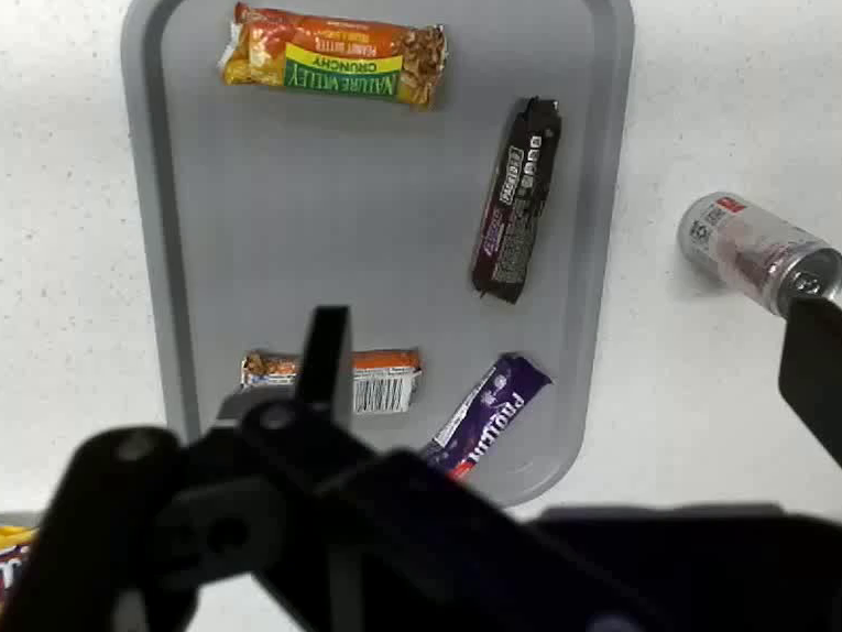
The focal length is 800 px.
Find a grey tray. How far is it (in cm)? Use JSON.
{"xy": [314, 191], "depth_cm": 49.7}
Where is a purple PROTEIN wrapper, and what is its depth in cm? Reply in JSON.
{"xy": [514, 378], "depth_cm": 58.2}
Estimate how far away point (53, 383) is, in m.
0.497
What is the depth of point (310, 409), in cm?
11.3
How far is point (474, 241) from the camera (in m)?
0.545
